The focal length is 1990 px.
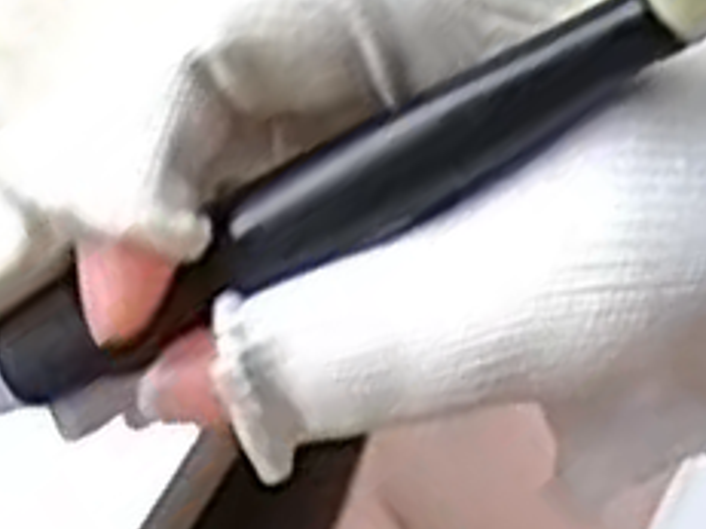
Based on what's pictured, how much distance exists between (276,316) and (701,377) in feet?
0.19

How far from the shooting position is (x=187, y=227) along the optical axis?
0.838 feet

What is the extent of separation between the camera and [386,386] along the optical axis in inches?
10.15

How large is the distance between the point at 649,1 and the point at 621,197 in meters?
0.03

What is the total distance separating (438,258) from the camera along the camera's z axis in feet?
0.85

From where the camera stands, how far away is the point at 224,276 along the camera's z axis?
26.2 centimetres

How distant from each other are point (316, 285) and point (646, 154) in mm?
46

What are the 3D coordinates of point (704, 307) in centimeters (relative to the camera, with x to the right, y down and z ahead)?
(4.5, 0.5, 25.8)

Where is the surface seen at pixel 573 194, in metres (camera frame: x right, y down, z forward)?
(0.028, -0.009, 0.259)

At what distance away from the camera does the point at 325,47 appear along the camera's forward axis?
0.852ft

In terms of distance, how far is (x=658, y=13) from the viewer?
250mm

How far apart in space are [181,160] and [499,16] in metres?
0.05

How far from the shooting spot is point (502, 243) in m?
0.26

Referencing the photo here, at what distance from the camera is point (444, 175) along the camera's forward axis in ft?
0.87

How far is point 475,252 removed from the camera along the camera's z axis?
10.15 inches

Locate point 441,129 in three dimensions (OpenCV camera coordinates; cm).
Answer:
(1.2, -1.8, 26.3)

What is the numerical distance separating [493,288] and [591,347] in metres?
0.01

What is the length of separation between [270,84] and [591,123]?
4.2 centimetres
